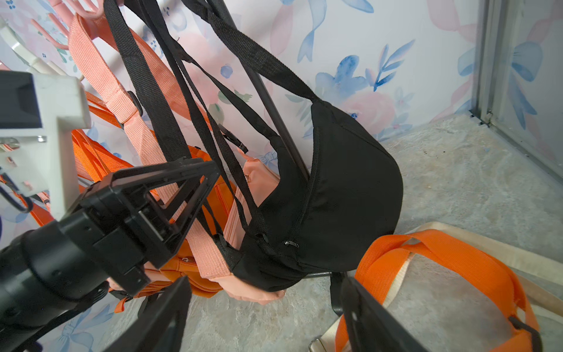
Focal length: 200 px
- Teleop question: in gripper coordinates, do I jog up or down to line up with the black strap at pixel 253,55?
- It's up.
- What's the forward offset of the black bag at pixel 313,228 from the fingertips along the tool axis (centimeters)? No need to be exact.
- The black bag at pixel 313,228: 24 cm.
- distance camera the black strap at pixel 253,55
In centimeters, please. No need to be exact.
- Its depth is about 22 cm.
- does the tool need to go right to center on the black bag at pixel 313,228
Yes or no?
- yes
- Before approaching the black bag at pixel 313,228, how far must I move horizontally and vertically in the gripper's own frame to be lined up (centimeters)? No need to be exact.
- Move 8 cm to the right and 16 cm down.
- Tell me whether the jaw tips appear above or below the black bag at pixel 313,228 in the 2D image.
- In the 2D image, the jaw tips are below the black bag at pixel 313,228.
